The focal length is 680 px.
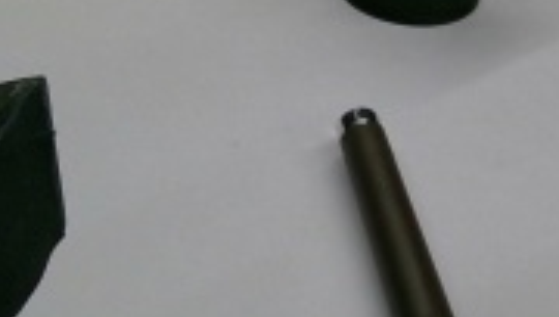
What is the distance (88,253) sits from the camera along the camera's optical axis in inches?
9.63

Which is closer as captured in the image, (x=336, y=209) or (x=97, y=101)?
(x=336, y=209)

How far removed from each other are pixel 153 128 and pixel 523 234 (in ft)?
0.517

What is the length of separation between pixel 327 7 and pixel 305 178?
0.137 meters

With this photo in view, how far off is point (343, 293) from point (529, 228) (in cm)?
7.9

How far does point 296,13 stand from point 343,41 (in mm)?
36

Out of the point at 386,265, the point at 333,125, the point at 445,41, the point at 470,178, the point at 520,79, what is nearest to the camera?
the point at 386,265

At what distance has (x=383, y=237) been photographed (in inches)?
9.17

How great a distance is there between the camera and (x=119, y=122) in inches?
11.66

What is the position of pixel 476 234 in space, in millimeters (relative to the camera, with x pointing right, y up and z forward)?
(75, -29, 252)

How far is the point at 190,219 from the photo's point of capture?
0.841 feet

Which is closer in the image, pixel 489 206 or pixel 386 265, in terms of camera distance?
pixel 386 265

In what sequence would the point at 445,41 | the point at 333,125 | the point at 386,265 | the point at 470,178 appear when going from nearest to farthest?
the point at 386,265 < the point at 470,178 < the point at 333,125 < the point at 445,41

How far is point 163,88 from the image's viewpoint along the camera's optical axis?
0.315 meters

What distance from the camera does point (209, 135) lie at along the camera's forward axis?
0.957 ft

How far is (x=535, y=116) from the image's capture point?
30.5cm

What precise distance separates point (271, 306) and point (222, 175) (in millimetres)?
65

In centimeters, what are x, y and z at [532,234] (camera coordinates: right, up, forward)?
(9.7, -2.9, 25.3)

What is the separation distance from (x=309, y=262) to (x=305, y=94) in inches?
3.83

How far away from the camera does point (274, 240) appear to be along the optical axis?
0.818ft

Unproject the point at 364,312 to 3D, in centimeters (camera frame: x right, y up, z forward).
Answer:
(2.9, -5.1, 22.8)

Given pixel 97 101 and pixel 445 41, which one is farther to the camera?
pixel 445 41

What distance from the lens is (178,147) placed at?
28.6 cm
